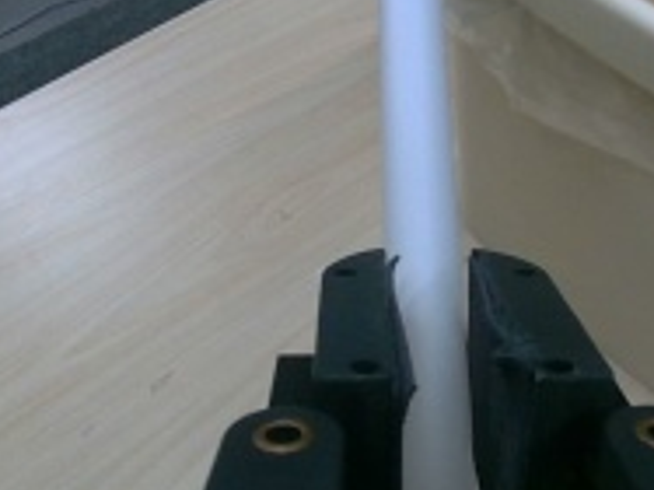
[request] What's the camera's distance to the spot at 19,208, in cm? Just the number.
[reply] 37.3
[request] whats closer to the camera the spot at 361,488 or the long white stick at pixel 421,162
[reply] spot at 361,488
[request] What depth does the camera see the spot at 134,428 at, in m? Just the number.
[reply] 0.294
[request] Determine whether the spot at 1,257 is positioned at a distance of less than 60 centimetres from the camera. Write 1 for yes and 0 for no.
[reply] 1
